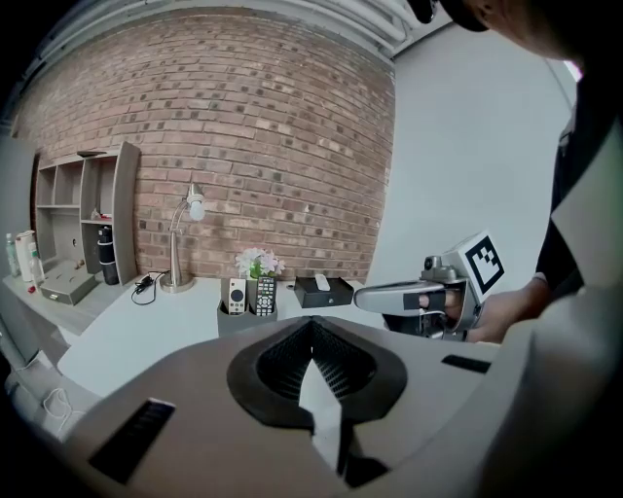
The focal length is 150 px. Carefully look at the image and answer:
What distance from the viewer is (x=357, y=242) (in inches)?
35.47

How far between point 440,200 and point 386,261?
0.473 meters

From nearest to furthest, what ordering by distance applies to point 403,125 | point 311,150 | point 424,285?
point 424,285
point 311,150
point 403,125

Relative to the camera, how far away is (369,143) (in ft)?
2.499

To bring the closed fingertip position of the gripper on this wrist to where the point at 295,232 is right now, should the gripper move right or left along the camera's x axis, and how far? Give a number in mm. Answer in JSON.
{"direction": "left", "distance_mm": 81}

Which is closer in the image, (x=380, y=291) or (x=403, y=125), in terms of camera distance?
(x=380, y=291)

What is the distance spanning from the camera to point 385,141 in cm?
79.8

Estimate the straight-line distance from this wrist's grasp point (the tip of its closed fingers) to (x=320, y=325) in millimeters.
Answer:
20

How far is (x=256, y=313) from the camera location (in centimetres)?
37.6

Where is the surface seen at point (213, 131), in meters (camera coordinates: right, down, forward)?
(-0.427, -0.513, 0.484)

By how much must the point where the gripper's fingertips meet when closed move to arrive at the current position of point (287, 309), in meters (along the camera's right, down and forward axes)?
(-0.095, 0.197, 0.439)

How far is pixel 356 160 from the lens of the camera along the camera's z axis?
0.761m

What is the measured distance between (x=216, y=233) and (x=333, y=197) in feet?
2.014

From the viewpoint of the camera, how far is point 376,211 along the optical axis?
897mm

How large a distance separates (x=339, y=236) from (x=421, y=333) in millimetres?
705

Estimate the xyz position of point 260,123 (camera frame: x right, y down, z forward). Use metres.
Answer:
(-0.229, -0.576, 0.545)

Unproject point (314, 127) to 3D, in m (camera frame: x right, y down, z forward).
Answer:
(0.027, -0.612, 0.635)

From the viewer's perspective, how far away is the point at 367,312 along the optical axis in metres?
0.616

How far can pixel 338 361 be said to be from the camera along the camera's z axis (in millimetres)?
70

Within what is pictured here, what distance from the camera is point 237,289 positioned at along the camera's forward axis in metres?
0.364

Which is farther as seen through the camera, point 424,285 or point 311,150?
point 311,150

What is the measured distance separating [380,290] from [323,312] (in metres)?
0.468

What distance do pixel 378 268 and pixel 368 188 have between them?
531mm

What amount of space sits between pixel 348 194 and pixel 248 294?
0.711 m

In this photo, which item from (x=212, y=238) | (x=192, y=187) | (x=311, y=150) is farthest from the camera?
(x=311, y=150)

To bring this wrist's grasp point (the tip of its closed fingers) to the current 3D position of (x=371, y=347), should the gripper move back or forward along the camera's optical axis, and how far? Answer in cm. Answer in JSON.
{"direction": "back", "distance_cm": 5.3}

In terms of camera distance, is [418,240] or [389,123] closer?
[418,240]
